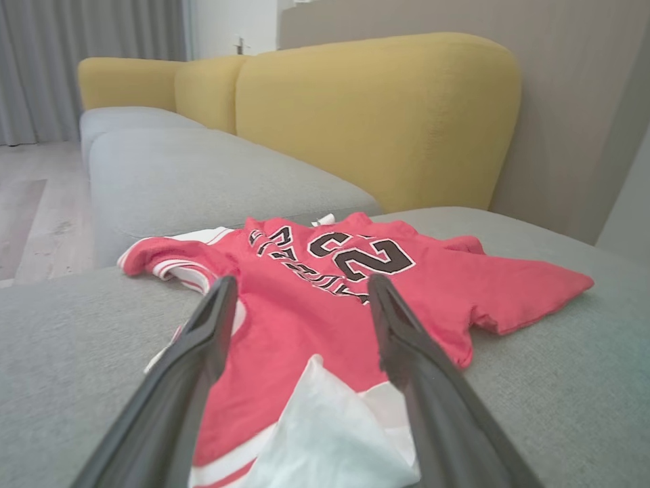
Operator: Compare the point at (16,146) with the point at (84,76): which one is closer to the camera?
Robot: the point at (84,76)
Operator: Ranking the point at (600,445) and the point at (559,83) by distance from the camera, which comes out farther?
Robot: the point at (559,83)
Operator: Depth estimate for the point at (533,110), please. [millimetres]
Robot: 818 millimeters
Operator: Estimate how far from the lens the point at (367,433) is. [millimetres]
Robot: 151 millimeters
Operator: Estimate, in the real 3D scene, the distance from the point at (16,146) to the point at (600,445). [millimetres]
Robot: 3616 millimeters
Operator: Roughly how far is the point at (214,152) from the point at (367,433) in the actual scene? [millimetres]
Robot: 875 millimeters
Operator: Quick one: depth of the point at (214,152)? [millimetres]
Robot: 893 millimeters
